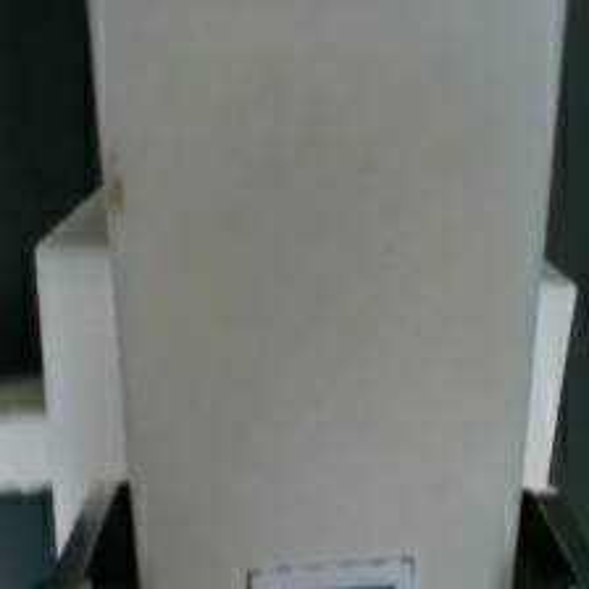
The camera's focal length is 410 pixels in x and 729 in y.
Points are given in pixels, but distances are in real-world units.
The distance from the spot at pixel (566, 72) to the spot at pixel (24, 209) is 0.290 metres.
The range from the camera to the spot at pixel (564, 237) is 0.239 metres.
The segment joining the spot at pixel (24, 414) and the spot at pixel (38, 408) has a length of 0.006 metres.
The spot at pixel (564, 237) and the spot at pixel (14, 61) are 0.298 metres apart.
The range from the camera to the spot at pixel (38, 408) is 0.207 metres.
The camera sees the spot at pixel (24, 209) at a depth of 0.216 metres.
